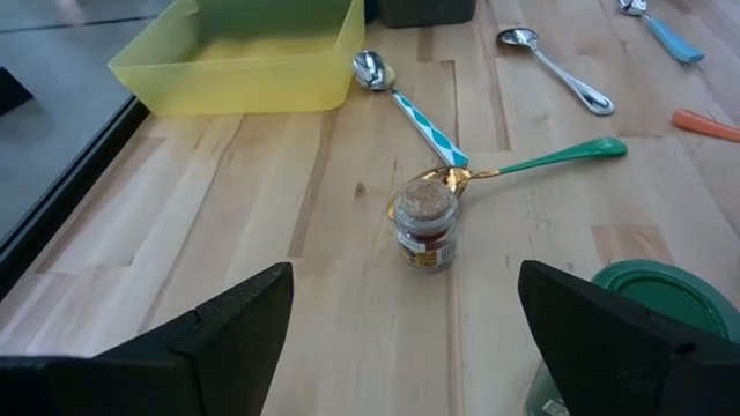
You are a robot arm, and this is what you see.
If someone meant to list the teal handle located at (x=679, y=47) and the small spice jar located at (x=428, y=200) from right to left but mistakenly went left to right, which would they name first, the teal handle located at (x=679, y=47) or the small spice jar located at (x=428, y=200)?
The small spice jar.
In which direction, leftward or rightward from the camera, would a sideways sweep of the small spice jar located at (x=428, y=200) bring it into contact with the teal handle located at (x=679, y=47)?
Rightward.
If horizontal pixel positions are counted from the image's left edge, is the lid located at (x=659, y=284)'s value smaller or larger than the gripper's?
Larger.
